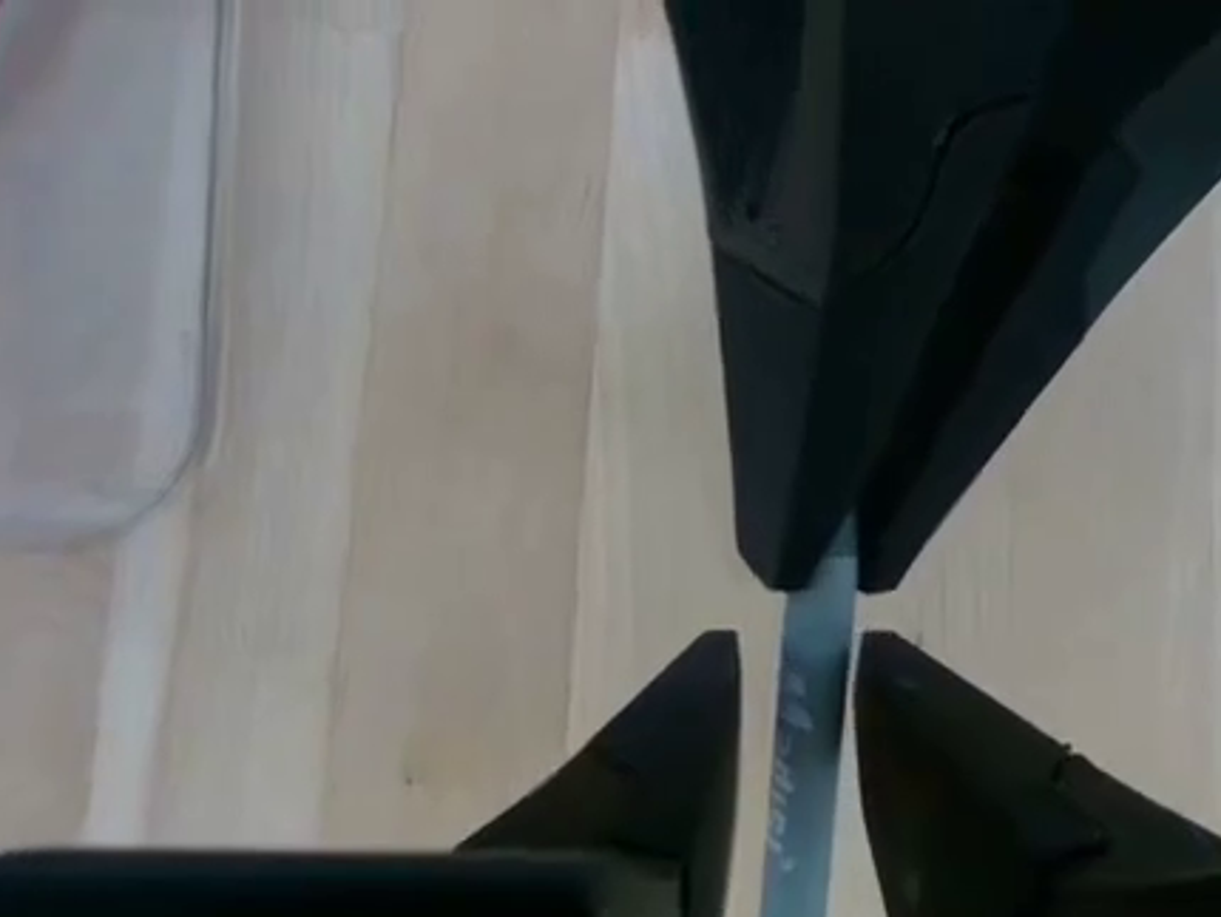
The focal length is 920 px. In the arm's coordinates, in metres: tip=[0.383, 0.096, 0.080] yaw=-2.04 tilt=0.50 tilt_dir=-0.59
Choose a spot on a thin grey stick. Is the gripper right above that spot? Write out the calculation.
Thin grey stick: pixel (802, 767)
Going straight down, the gripper lands at: (802, 680)
Gap right in the picture ≈ -0.001 m
Gap up in the picture ≈ -0.009 m
Picture right, in the arm's axes = (cos(yaw), sin(yaw)) = (cos(-2.04), sin(-2.04)) = (-0.452, -0.892)
Picture up, in the arm's axes = (-sin(yaw), cos(yaw)) = (0.892, -0.452)
Move = gap right * picture right + gap up * picture up = -0.001 * (-0.452, -0.892) + (-0.009) * (0.892, -0.452) = (-0.008, 0.005) m
New position = tip + move = (0.383, 0.096) + (-0.008, 0.005) = (0.375, 0.101) m
Length of the move = sqrt((-0.008)^2 + 0.005^2) = 0.009 m
Lined up (within 0.02 m)? 0.009 < 0.02, so yes
